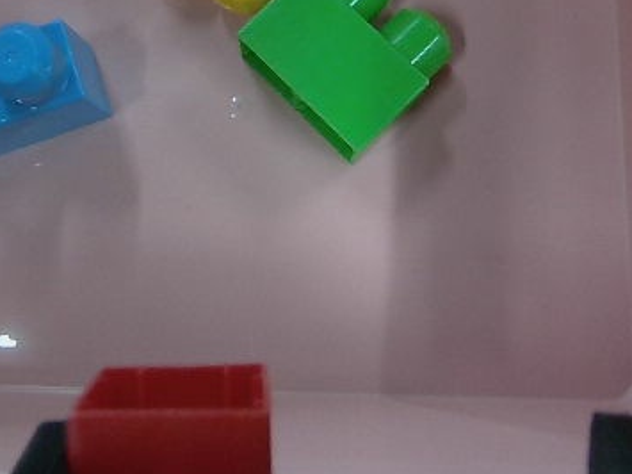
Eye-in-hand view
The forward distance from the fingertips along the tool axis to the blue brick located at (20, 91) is one hundred twenty-nine millimetres.
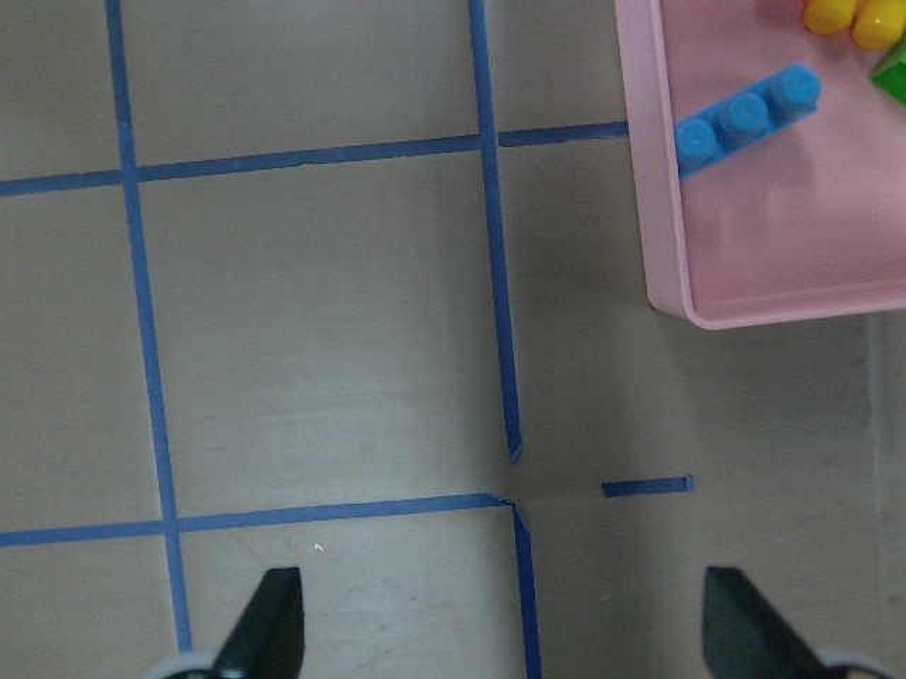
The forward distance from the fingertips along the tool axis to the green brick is two hundred seventy-six millimetres.
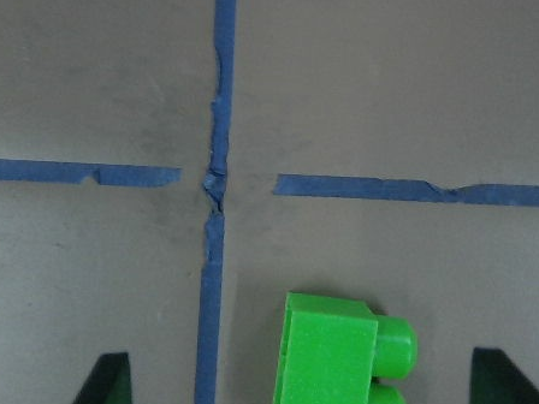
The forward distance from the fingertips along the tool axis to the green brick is seventy-three millimetres.
